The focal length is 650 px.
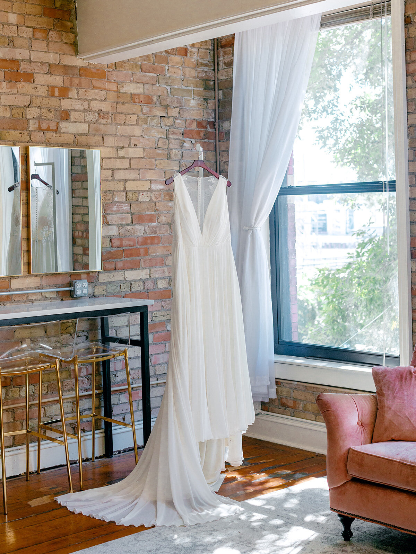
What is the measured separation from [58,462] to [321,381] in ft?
5.69

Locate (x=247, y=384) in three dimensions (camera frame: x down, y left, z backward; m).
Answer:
(0.60, -0.22, -3.59)

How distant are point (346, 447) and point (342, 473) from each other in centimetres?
12

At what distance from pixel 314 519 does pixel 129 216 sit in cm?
226

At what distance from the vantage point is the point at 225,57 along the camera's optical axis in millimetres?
4758

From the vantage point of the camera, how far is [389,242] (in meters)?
3.79

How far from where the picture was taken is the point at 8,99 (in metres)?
3.79

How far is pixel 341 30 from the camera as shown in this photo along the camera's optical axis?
13.3ft

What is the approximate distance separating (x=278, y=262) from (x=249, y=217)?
0.39 m

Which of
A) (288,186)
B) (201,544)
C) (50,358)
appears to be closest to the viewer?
(201,544)

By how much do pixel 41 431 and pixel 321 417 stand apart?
69.4 inches

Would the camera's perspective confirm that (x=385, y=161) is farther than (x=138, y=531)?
Yes

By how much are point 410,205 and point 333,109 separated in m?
0.90

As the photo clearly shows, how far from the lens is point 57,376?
3.55m

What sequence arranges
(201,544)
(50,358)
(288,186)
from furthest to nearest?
(288,186)
(50,358)
(201,544)

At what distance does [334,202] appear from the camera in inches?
165

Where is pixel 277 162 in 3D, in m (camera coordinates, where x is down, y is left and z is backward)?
(-0.76, -0.46, -4.28)

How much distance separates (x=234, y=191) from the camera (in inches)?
180

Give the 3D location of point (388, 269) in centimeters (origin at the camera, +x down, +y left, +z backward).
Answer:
(-4, -108, -387)

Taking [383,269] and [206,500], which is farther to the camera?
[383,269]

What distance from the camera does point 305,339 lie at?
14.5ft

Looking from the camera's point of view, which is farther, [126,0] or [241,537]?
[126,0]

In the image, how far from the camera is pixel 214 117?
4.86m
